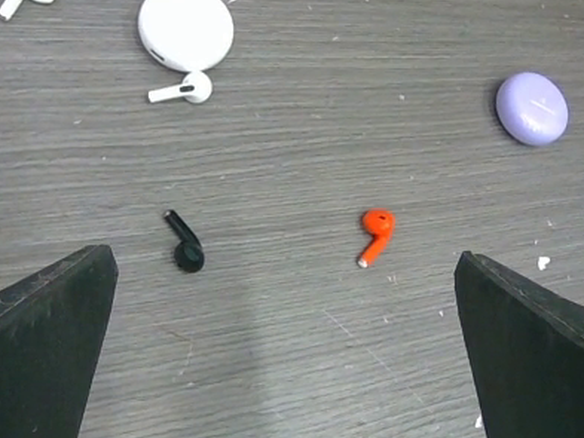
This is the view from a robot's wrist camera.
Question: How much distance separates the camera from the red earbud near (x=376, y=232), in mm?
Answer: 308mm

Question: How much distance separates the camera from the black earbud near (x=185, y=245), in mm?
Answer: 267mm

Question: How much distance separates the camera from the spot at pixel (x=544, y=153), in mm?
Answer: 378mm

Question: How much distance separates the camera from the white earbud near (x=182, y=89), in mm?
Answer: 291mm

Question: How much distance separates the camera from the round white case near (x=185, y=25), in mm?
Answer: 293mm

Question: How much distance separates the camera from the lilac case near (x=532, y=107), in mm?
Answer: 358mm

